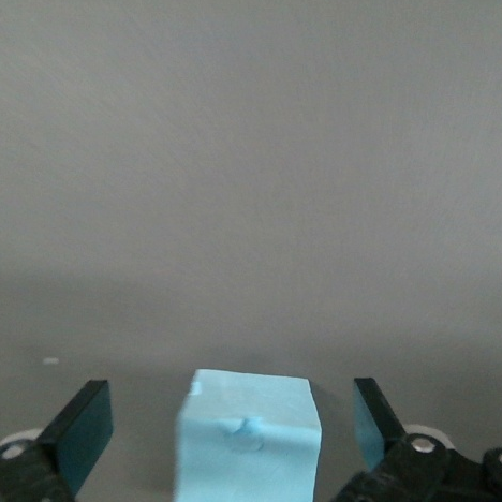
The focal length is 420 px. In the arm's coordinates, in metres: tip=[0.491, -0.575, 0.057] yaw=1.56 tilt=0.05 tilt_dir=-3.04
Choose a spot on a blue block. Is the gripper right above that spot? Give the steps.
Blue block: at (247, 439)
Where the gripper would land: (242, 353)
Error right in the image ≈ 0.004 m
Error up in the image ≈ -0.024 m
Image right, in the arm's axes = (cos(yaw), sin(yaw)) = (cos(1.56), sin(1.56)) = (0.011, 1.000)
Image up, in the arm's axes = (-sin(yaw), cos(yaw)) = (-1.000, 0.011)
Move = error right × image right + error up × image up = 0.004 × (0.011, 1.000) + (-0.024) × (-1.000, 0.011) = (0.024, 0.004) m
New position = tip + move = (0.491, -0.575) + (0.024, 0.004) = (0.515, -0.571) m
Distance to move = √(0.024² + 0.004²) = 0.024 m
Lined up (within 0.02 m)? 0.024 ≥ 0.02, so no
